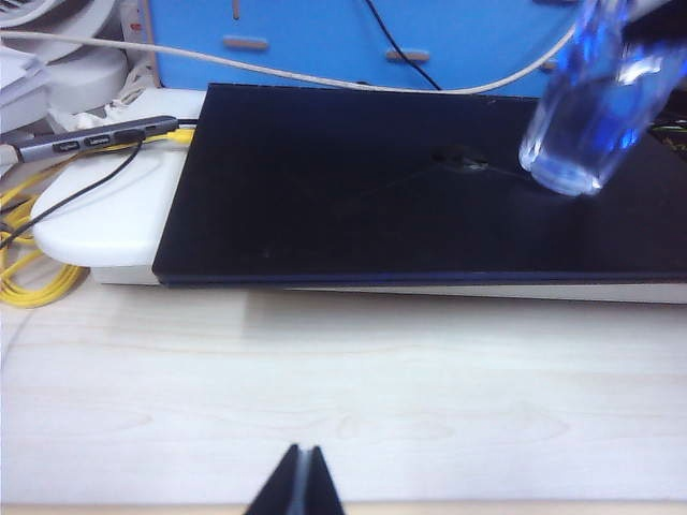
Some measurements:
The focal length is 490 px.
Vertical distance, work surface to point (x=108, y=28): 8.3 cm.
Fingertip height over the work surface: 15.0 cm.
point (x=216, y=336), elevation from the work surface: 0.0 cm.
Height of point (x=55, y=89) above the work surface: 4.4 cm.
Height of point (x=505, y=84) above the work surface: 8.6 cm.
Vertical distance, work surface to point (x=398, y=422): 0.0 cm.
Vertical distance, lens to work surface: 23.9 cm.
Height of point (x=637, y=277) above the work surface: 8.5 cm.
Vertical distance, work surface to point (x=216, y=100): 8.9 cm.
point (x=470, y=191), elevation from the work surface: 8.8 cm.
